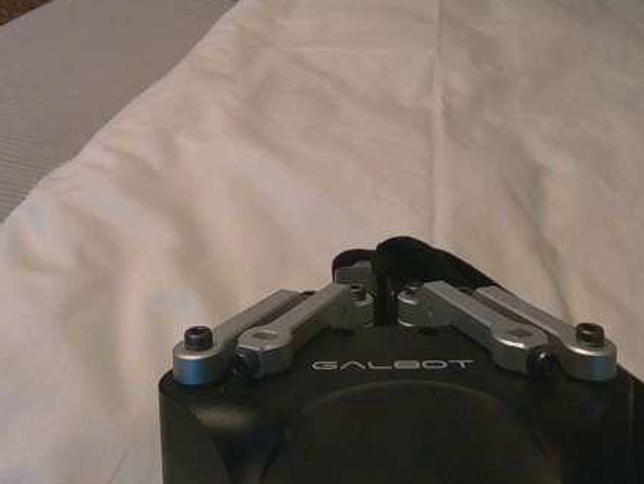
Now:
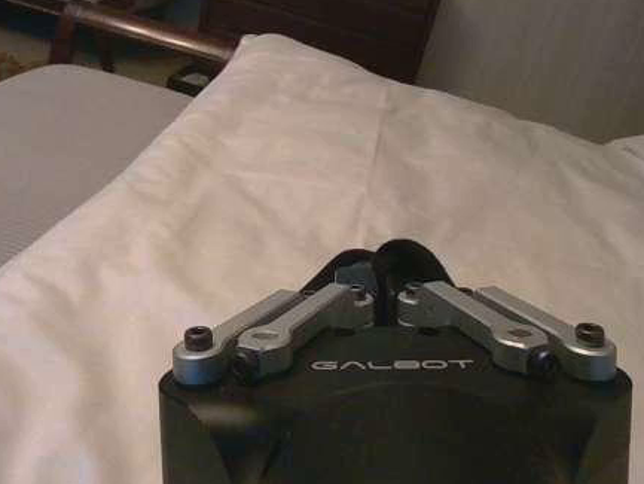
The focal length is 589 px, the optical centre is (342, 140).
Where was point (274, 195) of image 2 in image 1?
[339, 66]
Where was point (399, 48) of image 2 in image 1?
out of view
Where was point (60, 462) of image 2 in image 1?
[161, 307]
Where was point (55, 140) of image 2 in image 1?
[110, 51]
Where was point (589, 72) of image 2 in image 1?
out of view
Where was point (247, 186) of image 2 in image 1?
[310, 60]
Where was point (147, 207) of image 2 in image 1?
[211, 83]
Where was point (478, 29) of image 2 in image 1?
out of view
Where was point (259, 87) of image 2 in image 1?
out of view
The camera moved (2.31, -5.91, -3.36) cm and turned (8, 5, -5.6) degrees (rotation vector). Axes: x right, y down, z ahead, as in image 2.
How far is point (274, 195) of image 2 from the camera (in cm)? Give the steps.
Same point in image 1: (339, 66)
Lens distortion: small
Corrected for the turn = (339, 66) rotated by (-8, -5, 5.6) degrees = (291, 146)
Shift in y = 146 - 195 = -49 px
Pixels from centre = 146 - 140 = 6 px
Depth = (focal length * move down - pixels from centre * move ahead) / shift = (589 * (-5.91) - 6 * (-3.36)) / (-49) = (-3480.99 - (-20.16)) / (-49) = -3460.83 / (-49) = 70.6 cm
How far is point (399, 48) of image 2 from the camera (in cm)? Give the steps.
Same point in image 1: out of view, so can't triangulate
Estimated depth ~ 286.5 cm
